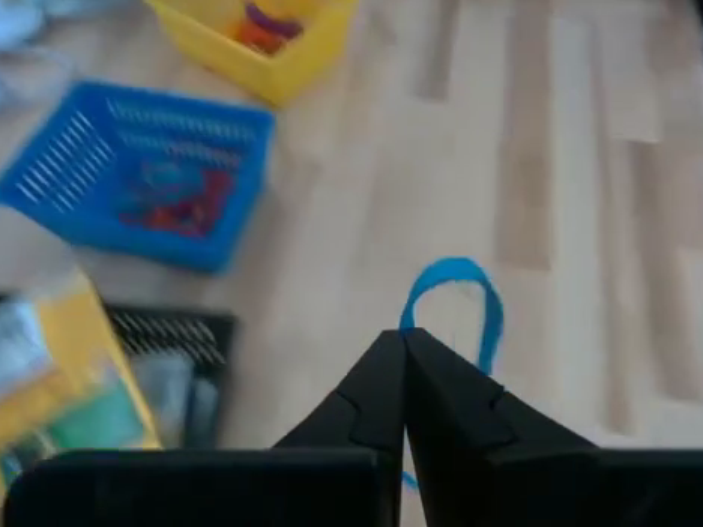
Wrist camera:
<question>How far from the camera would you say the point at (259, 425) is? Give it in m. Leave out the unit.</question>
<answer>0.281</answer>
<question>Can you measure the point at (449, 329) to the point at (406, 143)? Give it in m. Leave out the unit.</question>
<answer>0.164</answer>
<question>Tell me the distance between the camera and the point at (449, 329). Give it in m. Leave out the unit.</question>
<answer>0.309</answer>
<question>is the point at (406, 143) further away than 0.2 m from cam
Write 1 for yes and 0 for no.</question>
<answer>1</answer>
<question>is the point at (413, 161) further away than 0.16 m from cam
Write 1 for yes and 0 for no.</question>
<answer>1</answer>
<question>distance camera the point at (344, 39)
Give it in m. Leave out the unit.</question>
<answer>0.441</answer>
<question>Is the point at (488, 174) more distant from the camera than 0.5 m? Write 1 for yes and 0 for no.</question>
<answer>0</answer>
<question>What's the camera's distance to the point at (624, 152)? Give it in m. Leave out the unit.</question>
<answer>0.385</answer>
